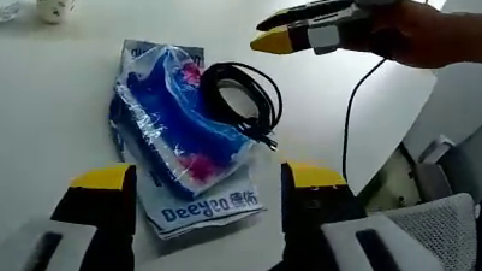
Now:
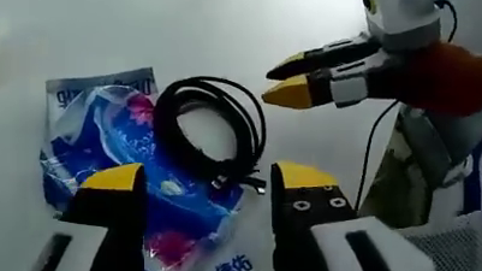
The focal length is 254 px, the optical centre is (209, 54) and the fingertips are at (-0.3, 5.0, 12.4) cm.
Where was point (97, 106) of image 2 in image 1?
[167, 57]
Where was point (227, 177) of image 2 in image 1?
[250, 127]
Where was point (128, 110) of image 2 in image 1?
[182, 72]
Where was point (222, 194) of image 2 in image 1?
[245, 133]
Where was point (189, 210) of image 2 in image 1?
[219, 133]
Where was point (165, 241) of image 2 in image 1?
[196, 161]
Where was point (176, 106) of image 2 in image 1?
[215, 80]
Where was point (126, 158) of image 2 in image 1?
[180, 95]
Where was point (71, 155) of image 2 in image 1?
[137, 89]
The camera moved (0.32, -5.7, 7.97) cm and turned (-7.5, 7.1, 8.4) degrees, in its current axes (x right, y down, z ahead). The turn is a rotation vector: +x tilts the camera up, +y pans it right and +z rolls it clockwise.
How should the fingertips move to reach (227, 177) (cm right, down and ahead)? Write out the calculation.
Same point in image 1: (250, 127)
Lens distortion: too large to triangulate
Estimated depth: about 18.2 cm
Right of the camera: about 1.4 cm
Down from the camera: about 9.6 cm
Offset = (right, down, depth) - fingertips = (1.4, 9.6, 18.2) - (-0.3, 5.0, 12.4) = (1.7, 4.6, 5.8) cm
Between the fingers? no
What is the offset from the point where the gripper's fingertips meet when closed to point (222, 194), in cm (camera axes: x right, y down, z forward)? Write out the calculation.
Same point in image 1: (245, 133)
Lens distortion: too large to triangulate
Estimated depth: about 17.1 cm
Right of the camera: about 1.0 cm
Down from the camera: about 10.5 cm
Offset = (right, down, depth) - fingertips = (1.0, 10.5, 17.1) - (-0.3, 5.0, 12.4) = (1.3, 5.5, 4.7) cm
Between the fingers? no
